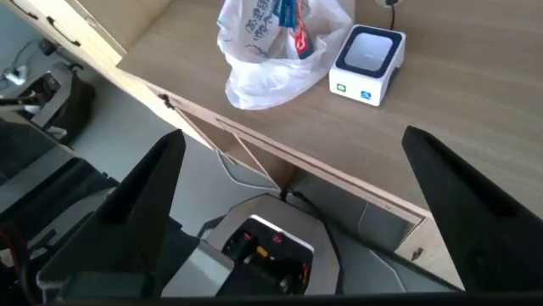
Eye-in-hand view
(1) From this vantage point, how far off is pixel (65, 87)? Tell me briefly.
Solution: It's roughly 1.633 meters from the lens.
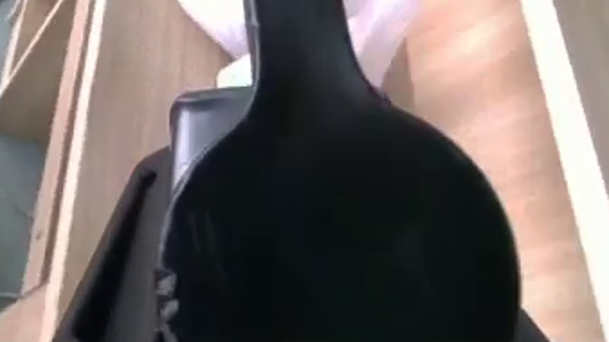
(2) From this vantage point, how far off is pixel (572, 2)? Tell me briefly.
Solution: It's roughly 0.599 meters from the lens.
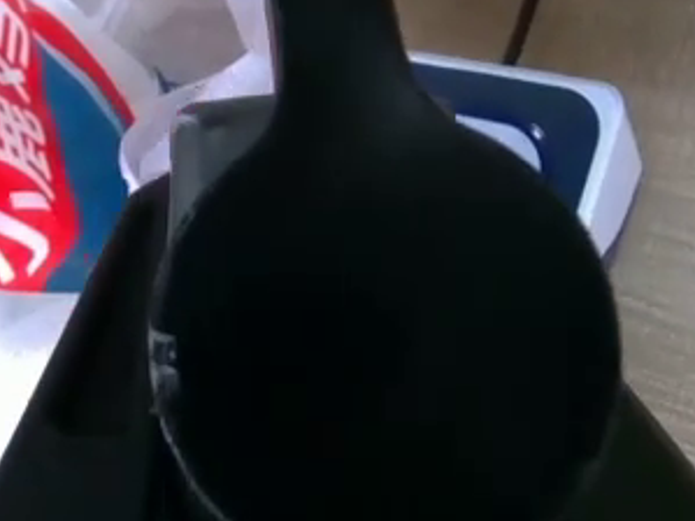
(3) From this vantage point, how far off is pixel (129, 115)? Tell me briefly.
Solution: It's roughly 0.266 meters from the lens.
